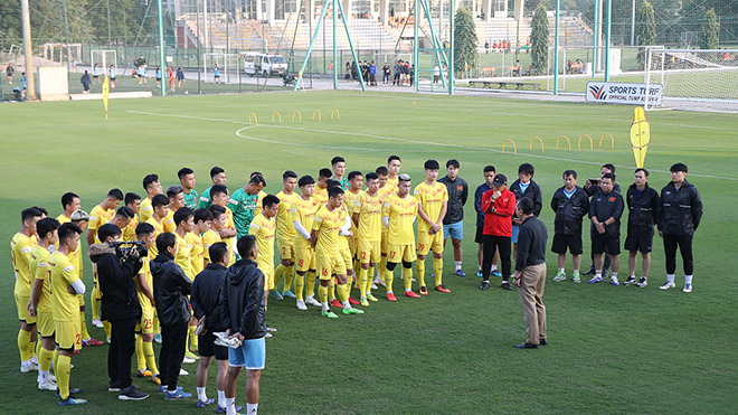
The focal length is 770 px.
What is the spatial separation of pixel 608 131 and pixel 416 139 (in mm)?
8495

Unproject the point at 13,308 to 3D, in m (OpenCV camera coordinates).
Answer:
(-5.37, 1.52, 11.61)

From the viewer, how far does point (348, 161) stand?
25156 millimetres

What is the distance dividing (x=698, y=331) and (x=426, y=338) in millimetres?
3695

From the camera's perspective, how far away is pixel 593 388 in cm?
859

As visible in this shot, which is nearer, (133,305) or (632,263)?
(133,305)

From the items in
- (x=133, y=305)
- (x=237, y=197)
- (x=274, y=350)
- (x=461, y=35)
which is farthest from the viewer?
(x=461, y=35)

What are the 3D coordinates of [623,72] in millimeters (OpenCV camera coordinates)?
(25889, -13770, 78125)

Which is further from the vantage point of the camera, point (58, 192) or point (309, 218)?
point (58, 192)

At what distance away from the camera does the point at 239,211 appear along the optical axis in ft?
39.3

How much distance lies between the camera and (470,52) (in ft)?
254

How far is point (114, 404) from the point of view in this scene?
8367 mm

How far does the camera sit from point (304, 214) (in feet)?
38.1

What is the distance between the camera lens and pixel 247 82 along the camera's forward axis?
72.5 metres

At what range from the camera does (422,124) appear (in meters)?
36.3

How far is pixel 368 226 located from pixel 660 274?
5.35 m

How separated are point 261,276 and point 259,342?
2.18 feet

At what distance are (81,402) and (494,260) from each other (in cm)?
775

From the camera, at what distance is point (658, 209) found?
12.5m

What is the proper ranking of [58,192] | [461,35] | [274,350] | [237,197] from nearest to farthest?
1. [274,350]
2. [237,197]
3. [58,192]
4. [461,35]

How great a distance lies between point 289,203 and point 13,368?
4353 mm

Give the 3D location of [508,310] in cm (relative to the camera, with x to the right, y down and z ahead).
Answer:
(209, 154, 1150)

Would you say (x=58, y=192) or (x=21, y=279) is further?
(x=58, y=192)
